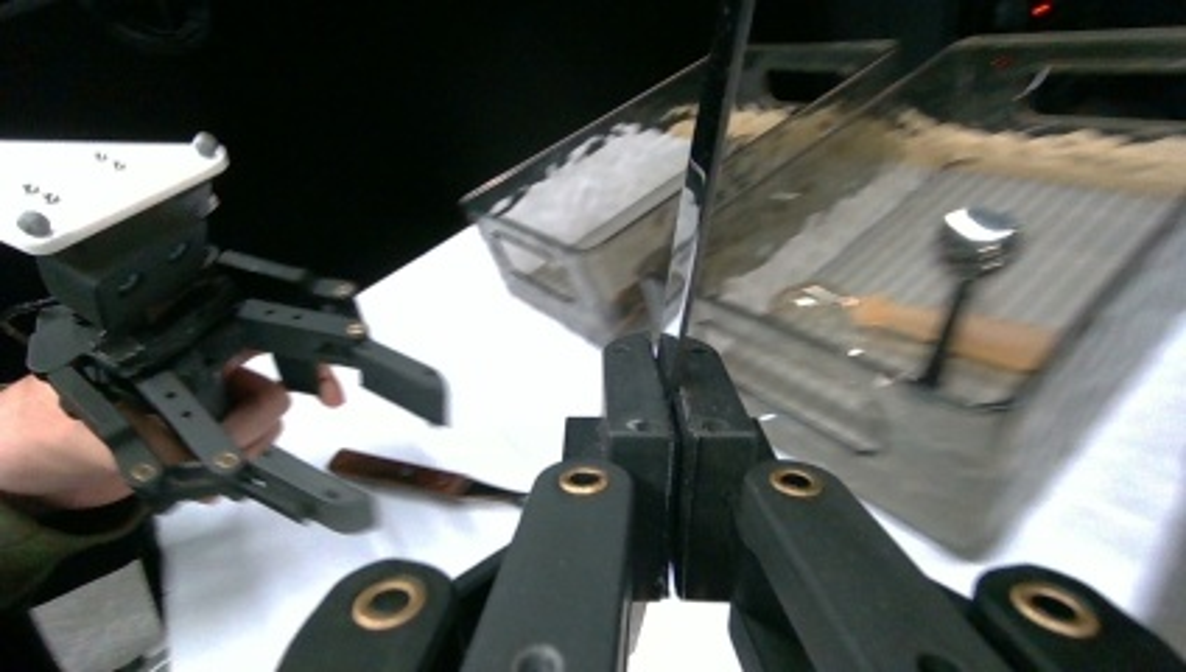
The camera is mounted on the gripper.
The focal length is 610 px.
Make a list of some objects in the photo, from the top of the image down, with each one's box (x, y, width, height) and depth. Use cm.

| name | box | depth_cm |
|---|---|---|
| clear plastic bin | [694, 28, 492, 529] | 31.3 |
| clear plastic bin | [462, 42, 433, 302] | 46.9 |
| spoon with black handle | [917, 207, 104, 182] | 29.9 |

